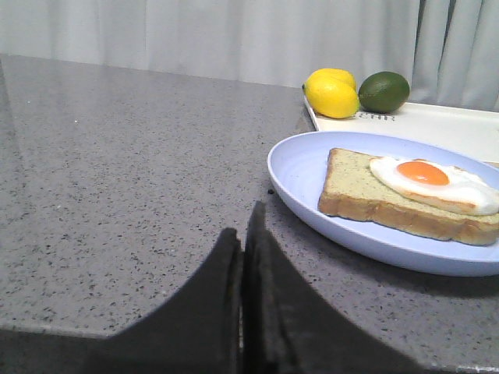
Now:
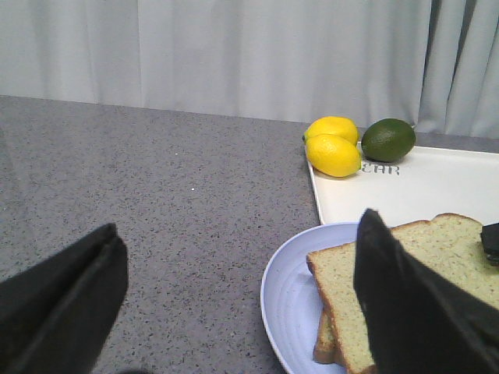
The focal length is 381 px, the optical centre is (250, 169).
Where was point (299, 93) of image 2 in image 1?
[297, 58]
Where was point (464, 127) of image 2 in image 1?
[455, 95]
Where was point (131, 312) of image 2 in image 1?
[142, 182]
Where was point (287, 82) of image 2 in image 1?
[286, 47]
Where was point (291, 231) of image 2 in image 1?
hidden
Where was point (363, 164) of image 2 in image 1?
[360, 113]
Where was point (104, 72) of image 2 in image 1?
[110, 32]
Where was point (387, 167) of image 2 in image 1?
[382, 116]
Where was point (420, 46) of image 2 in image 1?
[412, 11]
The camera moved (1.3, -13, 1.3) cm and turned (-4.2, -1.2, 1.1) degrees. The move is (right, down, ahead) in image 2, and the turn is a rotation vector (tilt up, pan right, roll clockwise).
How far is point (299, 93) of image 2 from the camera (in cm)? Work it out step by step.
Same point in image 1: (297, 58)
Lens distortion: small
With the camera's turn undone = (297, 58) rotated by (4.2, 1.2, -1.1) degrees = (304, 26)
Disparity in y = 26 - 93 = -67 px
Pixels from centre = 26 - 169 = -143 px
Depth = (focal length * move down - pixels from centre * move ahead) / disparity = (381 * (-13) - (-143) * 1.3) / (-67) = (-4953 - (-185.9)) / (-67) = -4767.1 / (-67) = 71.2 cm
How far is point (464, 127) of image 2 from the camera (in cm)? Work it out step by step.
Same point in image 1: (455, 95)
Lens distortion: small
With the camera's turn undone = (455, 95) rotated by (4.2, 1.2, -1.1) degrees = (467, 60)
Disparity in y = 60 - 127 = -67 px
Pixels from centre = 60 - 169 = -109 px
Depth = (focal length * move down - pixels from centre * move ahead) / disparity = (381 * (-13) - (-109) * 1.3) / (-67) = (-4953 - (-141.7)) / (-67) = -4811.3 / (-67) = 71.8 cm
